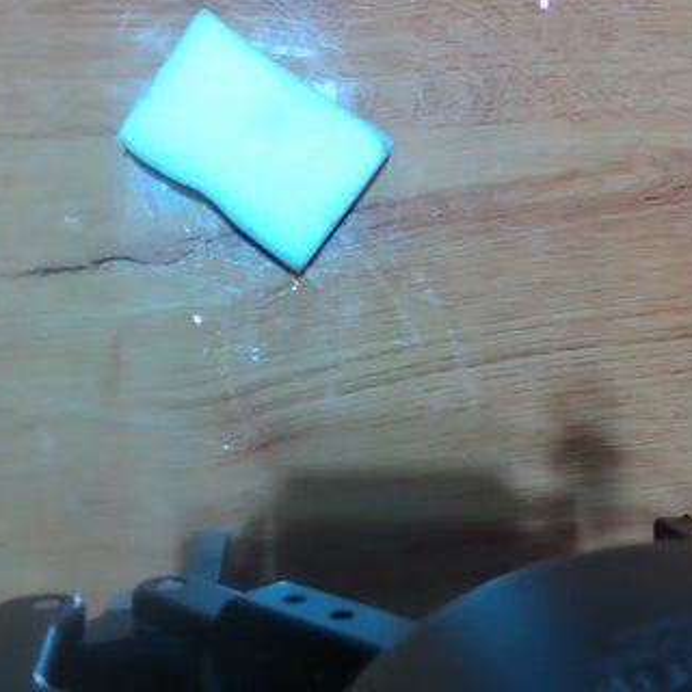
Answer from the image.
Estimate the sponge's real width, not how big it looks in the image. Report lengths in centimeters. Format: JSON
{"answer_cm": 6.0}
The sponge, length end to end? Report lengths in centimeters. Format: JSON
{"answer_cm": 9.4}
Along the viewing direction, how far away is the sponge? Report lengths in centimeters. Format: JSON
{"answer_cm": 39.8}
